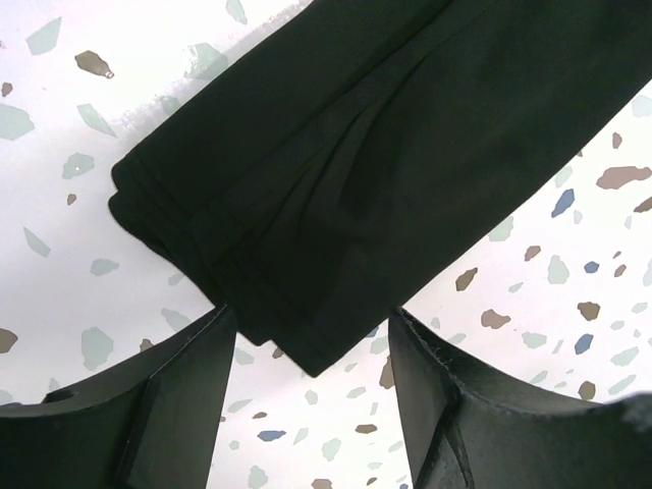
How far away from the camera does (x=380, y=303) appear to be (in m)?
0.198

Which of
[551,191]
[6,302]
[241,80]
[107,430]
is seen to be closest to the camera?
[107,430]

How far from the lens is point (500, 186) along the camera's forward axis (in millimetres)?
185

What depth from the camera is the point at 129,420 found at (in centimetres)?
6.9

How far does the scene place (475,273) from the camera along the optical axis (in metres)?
0.209

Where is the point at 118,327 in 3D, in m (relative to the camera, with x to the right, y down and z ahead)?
(-0.100, 0.037, 0.184)

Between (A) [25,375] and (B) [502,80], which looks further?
(A) [25,375]

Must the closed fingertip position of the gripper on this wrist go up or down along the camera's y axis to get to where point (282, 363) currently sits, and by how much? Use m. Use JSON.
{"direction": "down", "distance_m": 0.037}

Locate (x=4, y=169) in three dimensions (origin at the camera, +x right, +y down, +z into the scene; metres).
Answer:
(-0.123, -0.029, 0.148)

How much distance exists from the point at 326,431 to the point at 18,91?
0.725 feet

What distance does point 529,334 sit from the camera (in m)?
0.235

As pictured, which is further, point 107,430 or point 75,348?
point 75,348

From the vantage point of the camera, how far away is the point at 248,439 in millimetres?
229

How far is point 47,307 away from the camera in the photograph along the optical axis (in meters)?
0.174

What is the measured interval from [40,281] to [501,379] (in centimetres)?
18.3

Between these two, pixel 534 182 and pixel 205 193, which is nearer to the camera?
pixel 205 193

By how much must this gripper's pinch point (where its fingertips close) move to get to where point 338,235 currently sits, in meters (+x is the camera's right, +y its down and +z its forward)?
(0.011, -0.030, 0.031)

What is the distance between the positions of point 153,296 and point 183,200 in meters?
0.051

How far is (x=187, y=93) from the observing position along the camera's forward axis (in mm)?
148

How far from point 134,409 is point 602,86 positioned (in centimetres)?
21.3

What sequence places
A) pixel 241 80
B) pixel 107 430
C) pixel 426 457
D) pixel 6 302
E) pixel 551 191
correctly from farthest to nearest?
pixel 551 191 > pixel 6 302 > pixel 241 80 > pixel 426 457 > pixel 107 430

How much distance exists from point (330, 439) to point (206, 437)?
0.492 ft

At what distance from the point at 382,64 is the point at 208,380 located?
0.426 ft

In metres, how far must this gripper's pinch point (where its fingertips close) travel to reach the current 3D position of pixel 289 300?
0.041

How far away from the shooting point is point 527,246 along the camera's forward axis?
207 millimetres

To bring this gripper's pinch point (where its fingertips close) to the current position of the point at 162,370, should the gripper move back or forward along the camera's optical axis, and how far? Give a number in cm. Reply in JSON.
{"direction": "back", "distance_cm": 6.3}

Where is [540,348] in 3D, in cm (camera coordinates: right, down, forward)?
(12.8, 6.2, 24.2)
